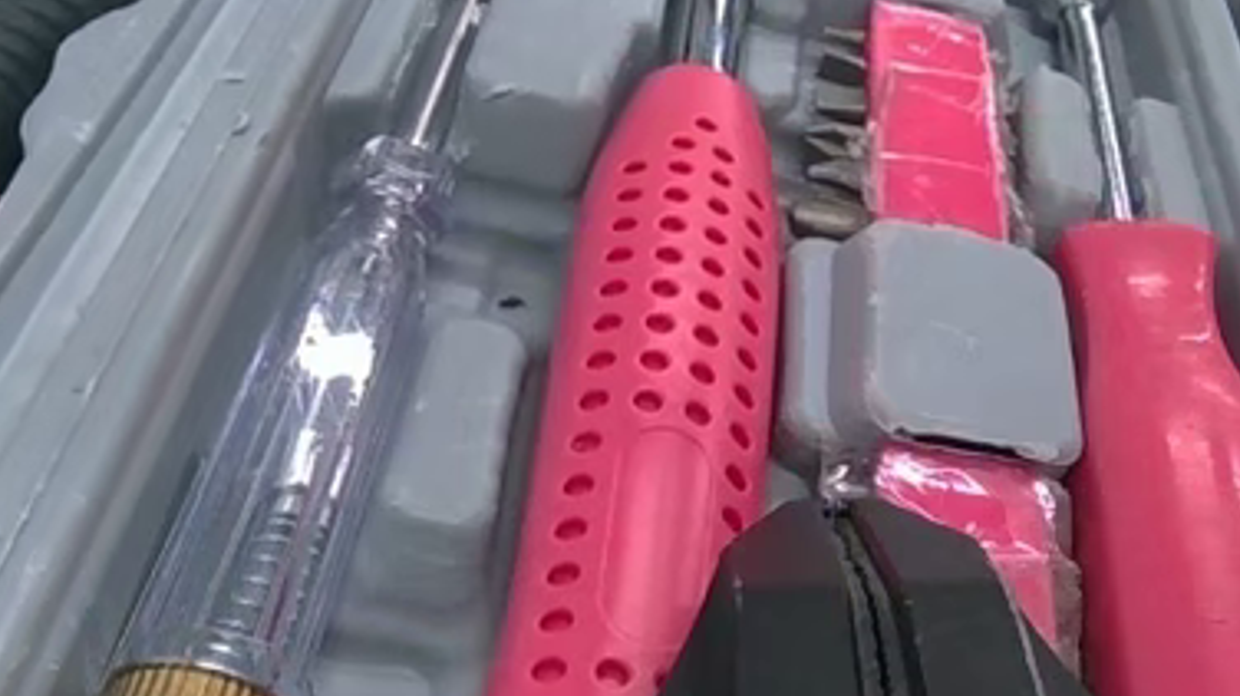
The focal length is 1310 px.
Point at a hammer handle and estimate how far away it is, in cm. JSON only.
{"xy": [634, 443], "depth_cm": 10.9}
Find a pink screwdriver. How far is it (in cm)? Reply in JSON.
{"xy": [1211, 539], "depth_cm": 11.6}
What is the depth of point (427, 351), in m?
0.121
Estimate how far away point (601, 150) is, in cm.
14.0
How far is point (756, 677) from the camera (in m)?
0.069
